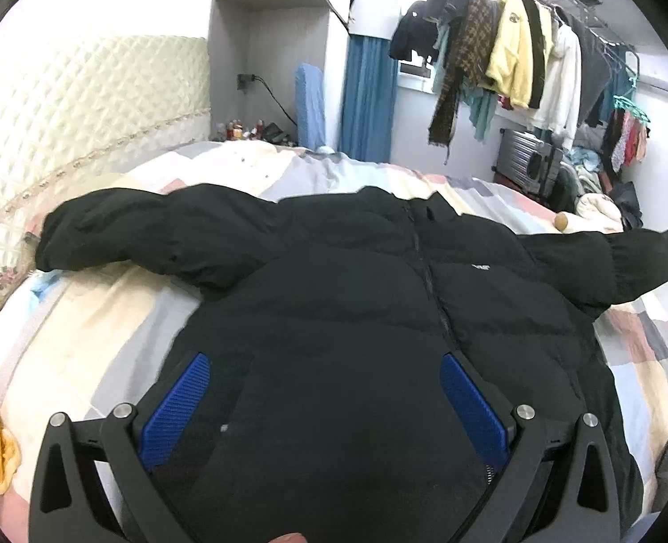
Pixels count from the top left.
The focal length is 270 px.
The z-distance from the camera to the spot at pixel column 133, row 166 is 49.8 cm.
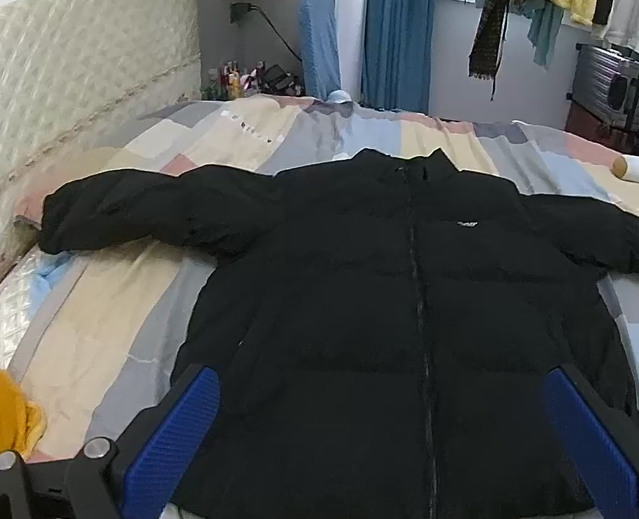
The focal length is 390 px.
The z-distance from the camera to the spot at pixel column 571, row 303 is 44.8 cm.
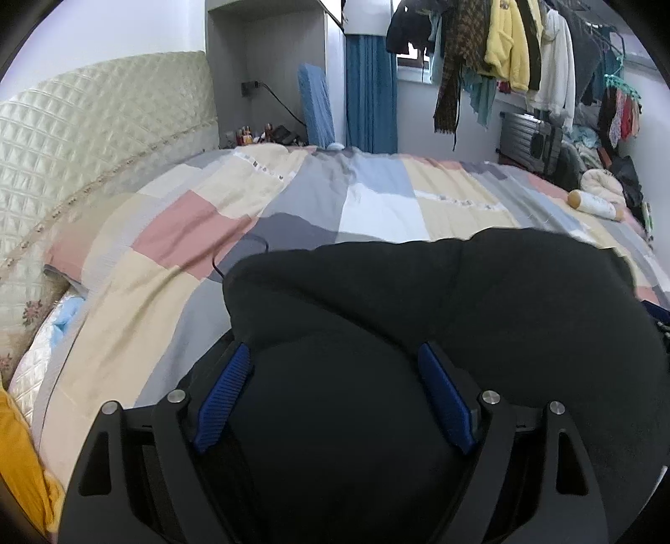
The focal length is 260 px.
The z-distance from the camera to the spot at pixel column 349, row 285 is 13.8 cm.
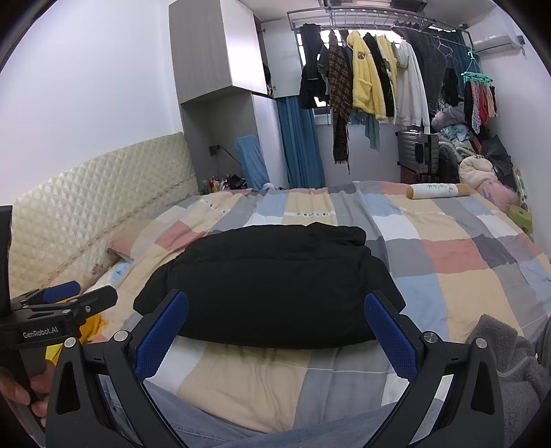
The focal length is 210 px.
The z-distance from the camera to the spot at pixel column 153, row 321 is 8.0 cm.
